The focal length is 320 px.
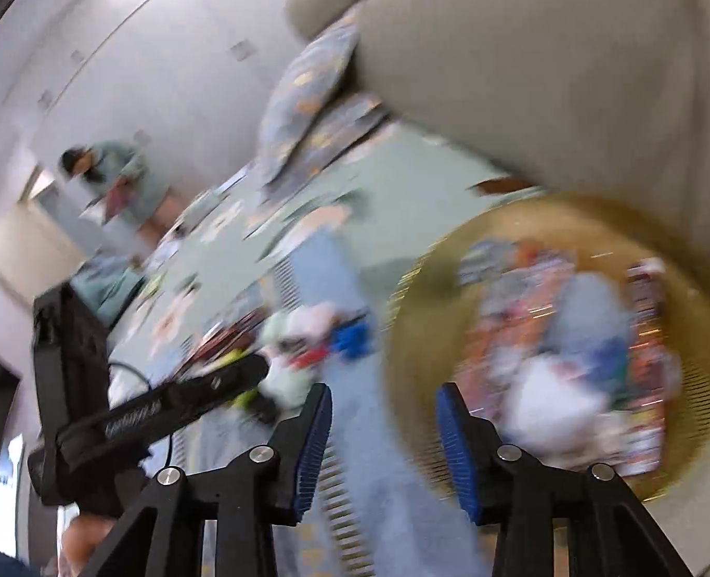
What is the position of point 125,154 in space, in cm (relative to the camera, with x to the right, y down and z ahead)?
(-142.5, -84.3, 147.8)

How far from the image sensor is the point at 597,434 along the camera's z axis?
0.134 meters

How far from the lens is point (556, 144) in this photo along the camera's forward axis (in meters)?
0.268

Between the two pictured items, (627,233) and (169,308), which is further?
(169,308)

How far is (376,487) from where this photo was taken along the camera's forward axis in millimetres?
241

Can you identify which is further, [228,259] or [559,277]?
[228,259]

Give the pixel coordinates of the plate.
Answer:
(700,358)

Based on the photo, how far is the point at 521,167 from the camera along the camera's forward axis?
1.173 ft

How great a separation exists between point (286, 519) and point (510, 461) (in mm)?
57

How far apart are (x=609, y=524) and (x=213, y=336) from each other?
57.3 cm

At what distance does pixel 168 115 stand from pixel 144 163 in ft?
1.135

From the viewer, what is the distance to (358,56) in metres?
0.619

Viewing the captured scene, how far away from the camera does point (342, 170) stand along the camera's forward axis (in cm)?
70.2

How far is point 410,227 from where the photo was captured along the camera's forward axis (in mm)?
438

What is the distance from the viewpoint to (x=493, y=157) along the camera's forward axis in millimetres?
411

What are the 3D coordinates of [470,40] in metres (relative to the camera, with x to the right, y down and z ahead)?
(0.131, -0.307, 0.286)

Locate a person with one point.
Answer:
[113,176]

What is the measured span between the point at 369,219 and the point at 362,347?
0.792ft

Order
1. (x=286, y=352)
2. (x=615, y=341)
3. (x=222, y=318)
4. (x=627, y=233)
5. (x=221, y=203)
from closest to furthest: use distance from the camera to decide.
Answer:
1. (x=615, y=341)
2. (x=627, y=233)
3. (x=286, y=352)
4. (x=222, y=318)
5. (x=221, y=203)
